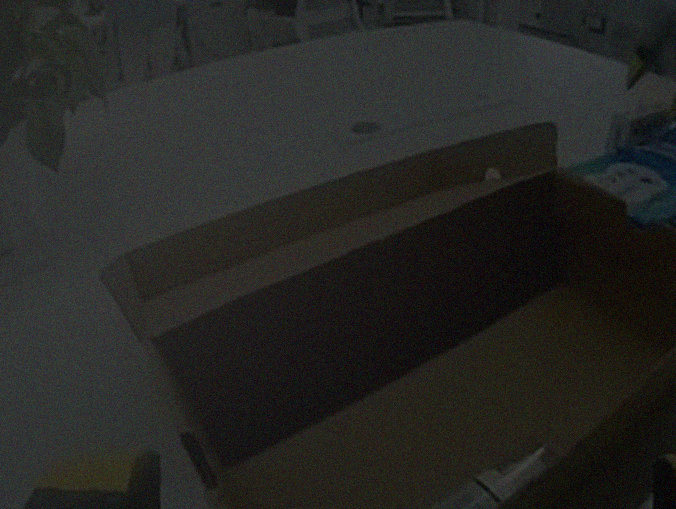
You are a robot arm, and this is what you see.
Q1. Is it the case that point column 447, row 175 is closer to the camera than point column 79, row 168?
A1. Yes.

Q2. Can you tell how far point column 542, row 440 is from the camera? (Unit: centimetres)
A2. Roughly 25 centimeters.

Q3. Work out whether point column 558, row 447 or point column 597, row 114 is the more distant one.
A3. Point column 597, row 114.

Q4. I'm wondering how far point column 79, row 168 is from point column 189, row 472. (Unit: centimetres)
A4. Roughly 52 centimeters.

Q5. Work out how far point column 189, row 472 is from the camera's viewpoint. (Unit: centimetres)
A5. Roughly 26 centimeters.

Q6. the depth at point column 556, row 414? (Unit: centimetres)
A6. Roughly 26 centimeters.

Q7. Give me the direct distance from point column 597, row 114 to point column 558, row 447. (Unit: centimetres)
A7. Roughly 57 centimeters.

